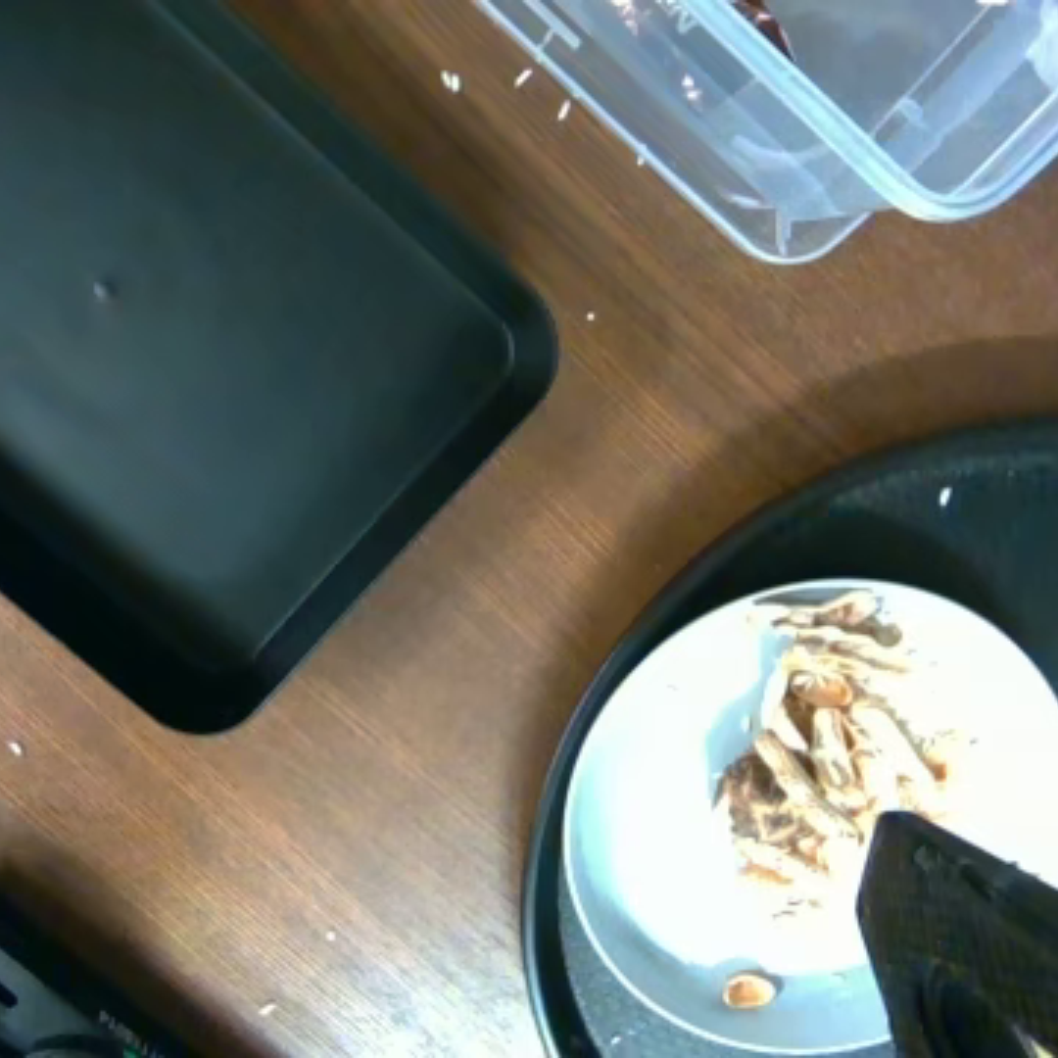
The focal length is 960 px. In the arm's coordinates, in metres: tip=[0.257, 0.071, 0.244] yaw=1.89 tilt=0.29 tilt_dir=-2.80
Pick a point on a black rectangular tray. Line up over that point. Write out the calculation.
Black rectangular tray: pixel (80, 324)
Where the gripper would land: (413, 512)
Gap right in the image ~ -0.120 m
Gap up in the image ~ 0.066 m
Image right, in the arm's axes = (cos(yaw), sin(yaw)) = (cos(1.89), sin(1.89)) = (-0.314, 0.949)
Image up, in the arm's axes = (-sin(yaw), cos(yaw)) = (-0.949, -0.314)
Move = gap right * image right + gap up * image up = -0.120 * (-0.314, 0.949) + 0.066 * (-0.949, -0.314) = (-0.025, -0.135) m
Goal = tip + move = (0.257, 0.071) + (-0.025, -0.135) = (0.232, -0.064) m
Length of the move = sqrt((-0.025)**2 + (-0.135)**2) = 0.137 m
Lined up already (within 0.02 m)? 0.137 >= 0.02, so no
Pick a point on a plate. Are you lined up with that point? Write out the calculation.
Plate: pixel (671, 880)
Where the gripper would land: (413, 512)
Gap right in the image ~ 0.101 m
Gap up in the image ~ -0.143 m
Image right, in the arm's axes = (cos(yaw), sin(yaw)) = (cos(1.89), sin(1.89)) = (-0.314, 0.949)
Image up, in the arm's axes = (-sin(yaw), cos(yaw)) = (-0.949, -0.314)
Move = gap right * image right + gap up * image up = 0.101 * (-0.314, 0.949) + (-0.143) * (-0.949, -0.314) = (0.104, 0.141) m
Goal = tip + move = (0.257, 0.071) + (0.104, 0.141) = (0.361, 0.212) m
Length of the move = sqrt(0.104**2 + 0.141**2) = 0.175 m
Lined up (within 0.02 m)? 0.175 >= 0.02, so no
